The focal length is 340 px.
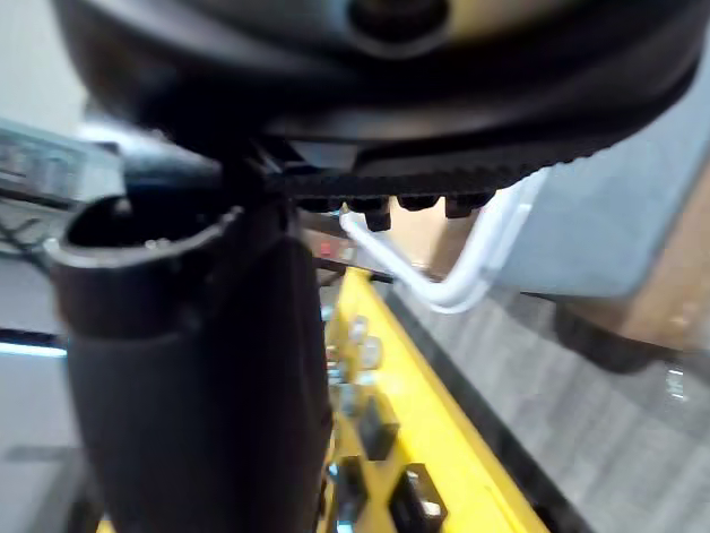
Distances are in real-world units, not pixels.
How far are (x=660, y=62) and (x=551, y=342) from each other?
90.4 cm

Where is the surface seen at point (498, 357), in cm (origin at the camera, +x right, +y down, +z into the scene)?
(39.6, 25.2, 93.2)

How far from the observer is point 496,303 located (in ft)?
3.20

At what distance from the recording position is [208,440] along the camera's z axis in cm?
5.0

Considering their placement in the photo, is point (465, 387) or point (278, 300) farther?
point (465, 387)

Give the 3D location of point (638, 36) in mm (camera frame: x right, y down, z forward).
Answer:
(37, -30, 44)

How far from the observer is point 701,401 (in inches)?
21.98

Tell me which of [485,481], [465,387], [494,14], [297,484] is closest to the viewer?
[494,14]

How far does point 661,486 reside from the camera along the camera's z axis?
1.882ft

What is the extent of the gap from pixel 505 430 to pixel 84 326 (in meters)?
1.01

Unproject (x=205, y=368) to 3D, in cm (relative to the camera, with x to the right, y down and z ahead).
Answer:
(-2.0, 1.4, 4.7)

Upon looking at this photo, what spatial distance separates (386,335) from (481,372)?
0.30 m

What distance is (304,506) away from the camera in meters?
0.07

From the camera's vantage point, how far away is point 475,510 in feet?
1.89

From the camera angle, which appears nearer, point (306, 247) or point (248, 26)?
point (248, 26)

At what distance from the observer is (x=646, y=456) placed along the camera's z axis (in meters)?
0.60

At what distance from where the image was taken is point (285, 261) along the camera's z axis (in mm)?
61

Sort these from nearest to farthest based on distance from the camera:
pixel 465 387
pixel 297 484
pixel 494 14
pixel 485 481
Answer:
1. pixel 494 14
2. pixel 297 484
3. pixel 485 481
4. pixel 465 387

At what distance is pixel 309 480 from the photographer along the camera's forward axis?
0.233ft

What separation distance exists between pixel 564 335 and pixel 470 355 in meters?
0.29

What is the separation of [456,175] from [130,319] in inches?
2.26

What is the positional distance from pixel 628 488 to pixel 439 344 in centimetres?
59.8
